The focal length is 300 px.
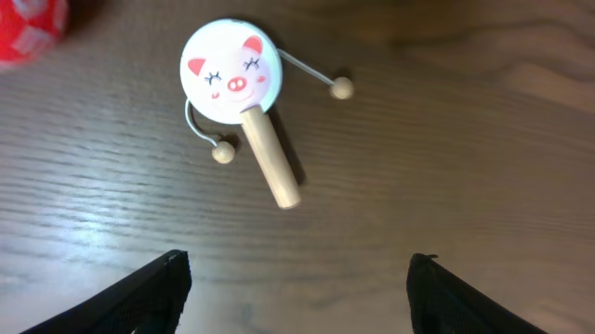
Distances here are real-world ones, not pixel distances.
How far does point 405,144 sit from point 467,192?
0.062 metres

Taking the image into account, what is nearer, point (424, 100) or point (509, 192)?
point (424, 100)

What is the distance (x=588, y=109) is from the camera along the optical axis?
204 millimetres

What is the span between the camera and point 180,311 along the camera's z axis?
0.090 m

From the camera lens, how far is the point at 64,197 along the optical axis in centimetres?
16.2

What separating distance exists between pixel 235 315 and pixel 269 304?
2.4cm

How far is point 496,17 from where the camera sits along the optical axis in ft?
0.572

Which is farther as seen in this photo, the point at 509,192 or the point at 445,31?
the point at 509,192

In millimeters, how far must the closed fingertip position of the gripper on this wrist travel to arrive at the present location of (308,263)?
112

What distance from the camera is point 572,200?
8.91 inches

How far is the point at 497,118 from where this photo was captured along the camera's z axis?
0.636 feet

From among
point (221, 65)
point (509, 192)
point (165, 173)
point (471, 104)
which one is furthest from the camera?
point (509, 192)

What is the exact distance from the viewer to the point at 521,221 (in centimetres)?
22.4

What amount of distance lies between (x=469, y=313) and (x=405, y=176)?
0.139 metres

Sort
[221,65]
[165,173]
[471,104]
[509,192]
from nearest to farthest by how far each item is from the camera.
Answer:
[221,65] → [165,173] → [471,104] → [509,192]

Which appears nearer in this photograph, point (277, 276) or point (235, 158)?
point (235, 158)

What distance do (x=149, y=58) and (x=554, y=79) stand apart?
0.244m

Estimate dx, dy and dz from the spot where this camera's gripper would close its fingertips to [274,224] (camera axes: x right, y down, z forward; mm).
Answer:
(-12, 2, 94)

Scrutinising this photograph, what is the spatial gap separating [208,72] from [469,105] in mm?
157

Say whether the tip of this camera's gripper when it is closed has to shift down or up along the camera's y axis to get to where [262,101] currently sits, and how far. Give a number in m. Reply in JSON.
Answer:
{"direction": "up", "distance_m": 0.068}

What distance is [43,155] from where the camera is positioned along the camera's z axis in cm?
15.4

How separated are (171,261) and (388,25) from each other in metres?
0.157

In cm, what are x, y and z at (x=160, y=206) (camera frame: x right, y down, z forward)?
(-7.7, 2.3, 17.3)

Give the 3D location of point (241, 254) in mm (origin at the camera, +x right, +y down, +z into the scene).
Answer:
(-34, 56, 191)

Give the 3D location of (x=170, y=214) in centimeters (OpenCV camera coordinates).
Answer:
(-7.2, 2.9, 17.5)

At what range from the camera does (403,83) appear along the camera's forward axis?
0.176m

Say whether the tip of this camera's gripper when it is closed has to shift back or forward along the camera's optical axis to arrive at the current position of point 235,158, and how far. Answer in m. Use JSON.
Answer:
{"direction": "forward", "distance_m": 0.077}
